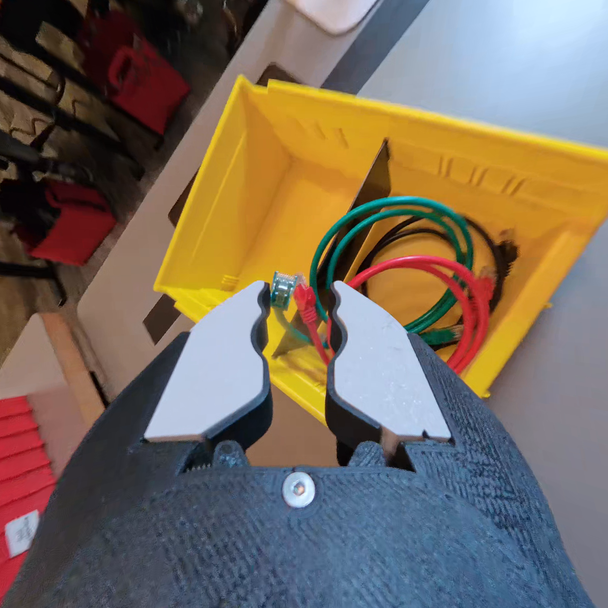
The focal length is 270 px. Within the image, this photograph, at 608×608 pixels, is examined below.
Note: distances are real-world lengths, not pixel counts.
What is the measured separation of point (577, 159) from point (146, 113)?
1.739 meters

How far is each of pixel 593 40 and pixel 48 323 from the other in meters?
0.743

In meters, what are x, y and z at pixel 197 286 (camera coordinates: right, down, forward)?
(-0.121, -0.021, 0.310)

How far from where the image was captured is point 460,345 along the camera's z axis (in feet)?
0.698

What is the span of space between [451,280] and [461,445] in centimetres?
17.6

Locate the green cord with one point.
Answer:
(397, 204)

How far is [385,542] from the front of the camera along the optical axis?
44 millimetres

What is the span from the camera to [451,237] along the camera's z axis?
0.225 meters

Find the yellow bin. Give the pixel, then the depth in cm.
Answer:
[292, 119], 25.3 cm

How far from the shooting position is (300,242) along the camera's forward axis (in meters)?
0.320

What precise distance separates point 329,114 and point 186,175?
0.902 feet

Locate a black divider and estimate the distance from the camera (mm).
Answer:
(376, 179), 230 mm

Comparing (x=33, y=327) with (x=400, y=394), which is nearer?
(x=400, y=394)

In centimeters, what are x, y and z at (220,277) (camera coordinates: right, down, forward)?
(-10.2, -3.2, 33.1)

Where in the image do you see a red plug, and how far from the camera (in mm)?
(304,300), 182 mm

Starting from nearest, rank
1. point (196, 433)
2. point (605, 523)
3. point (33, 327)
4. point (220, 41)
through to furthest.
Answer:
point (196, 433) → point (605, 523) → point (33, 327) → point (220, 41)

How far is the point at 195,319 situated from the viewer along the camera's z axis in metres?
0.248

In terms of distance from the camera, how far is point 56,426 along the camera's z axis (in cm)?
41.6

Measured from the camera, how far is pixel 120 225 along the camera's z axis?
5.257ft

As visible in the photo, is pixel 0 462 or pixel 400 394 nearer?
pixel 400 394

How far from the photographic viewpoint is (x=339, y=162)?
11.09 inches
